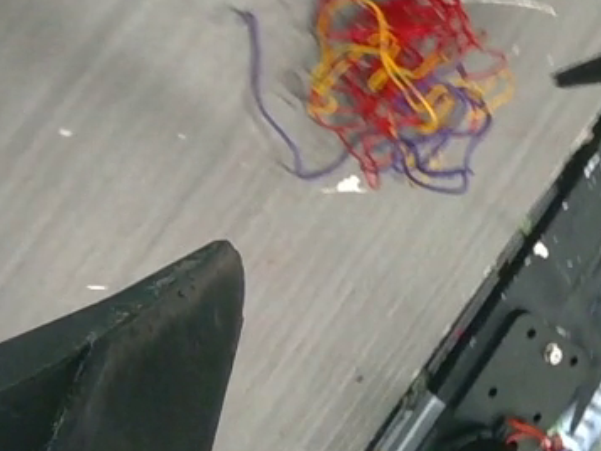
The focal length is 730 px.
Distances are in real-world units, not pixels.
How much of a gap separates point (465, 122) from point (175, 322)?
0.280m

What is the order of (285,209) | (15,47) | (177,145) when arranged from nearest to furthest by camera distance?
(15,47), (177,145), (285,209)

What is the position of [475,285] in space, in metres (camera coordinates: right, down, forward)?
(0.098, 0.034, 0.402)

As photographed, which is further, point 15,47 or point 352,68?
point 352,68

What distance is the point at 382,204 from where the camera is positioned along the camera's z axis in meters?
0.372

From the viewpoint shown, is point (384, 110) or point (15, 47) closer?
point (15, 47)

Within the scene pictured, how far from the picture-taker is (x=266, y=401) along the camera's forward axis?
0.386 metres

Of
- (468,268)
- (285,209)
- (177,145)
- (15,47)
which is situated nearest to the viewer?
(15,47)

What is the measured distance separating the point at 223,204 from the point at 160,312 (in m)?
0.237

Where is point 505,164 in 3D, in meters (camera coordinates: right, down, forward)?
(0.112, -0.033, 0.385)

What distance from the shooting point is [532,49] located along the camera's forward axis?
37.0 centimetres

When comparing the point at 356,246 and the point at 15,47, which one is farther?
the point at 356,246

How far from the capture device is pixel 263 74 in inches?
13.31

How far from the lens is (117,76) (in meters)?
0.323

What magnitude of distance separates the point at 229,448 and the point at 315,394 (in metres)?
0.049

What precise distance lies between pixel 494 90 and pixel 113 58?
0.184 m

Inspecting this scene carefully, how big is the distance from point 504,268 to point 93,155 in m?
0.221

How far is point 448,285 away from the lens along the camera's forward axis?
39.6cm

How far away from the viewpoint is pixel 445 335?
405 millimetres

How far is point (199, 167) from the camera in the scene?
0.343 metres

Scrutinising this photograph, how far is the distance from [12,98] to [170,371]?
23.0 centimetres

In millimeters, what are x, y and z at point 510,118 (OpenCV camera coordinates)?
(113, -57, 378)

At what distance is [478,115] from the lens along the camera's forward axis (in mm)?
372
